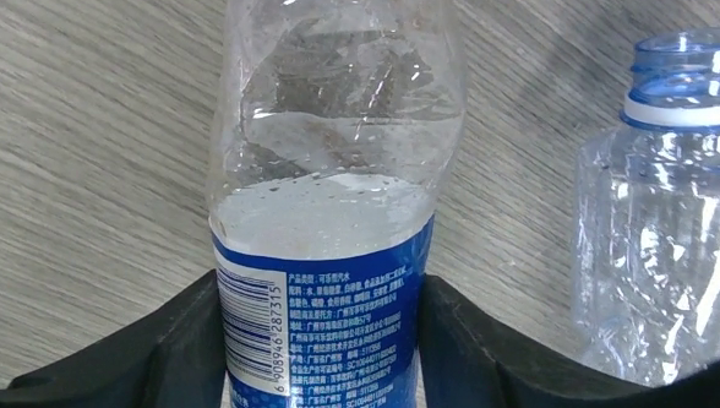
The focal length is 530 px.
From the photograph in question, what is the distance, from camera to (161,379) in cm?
8.4

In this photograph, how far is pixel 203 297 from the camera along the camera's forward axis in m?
0.119

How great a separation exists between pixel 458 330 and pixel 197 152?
0.312 ft

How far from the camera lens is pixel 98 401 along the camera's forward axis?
0.203 ft

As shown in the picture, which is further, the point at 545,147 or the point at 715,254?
the point at 545,147

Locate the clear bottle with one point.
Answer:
(318,366)

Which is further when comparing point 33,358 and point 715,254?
point 33,358

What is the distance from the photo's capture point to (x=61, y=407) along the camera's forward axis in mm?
53

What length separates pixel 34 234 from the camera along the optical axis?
16.0 cm

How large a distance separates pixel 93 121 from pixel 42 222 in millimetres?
38

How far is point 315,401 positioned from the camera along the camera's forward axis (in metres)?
0.120

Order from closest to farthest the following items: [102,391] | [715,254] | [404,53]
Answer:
[102,391] → [715,254] → [404,53]

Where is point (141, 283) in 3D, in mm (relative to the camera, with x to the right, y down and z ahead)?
(-73, 26, 171)

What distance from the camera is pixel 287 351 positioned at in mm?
117

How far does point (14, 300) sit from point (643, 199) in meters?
0.191

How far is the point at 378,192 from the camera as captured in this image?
119 millimetres

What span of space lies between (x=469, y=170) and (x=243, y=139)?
0.071 metres

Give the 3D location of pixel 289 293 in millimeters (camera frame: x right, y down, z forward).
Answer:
(-15, 19, 113)
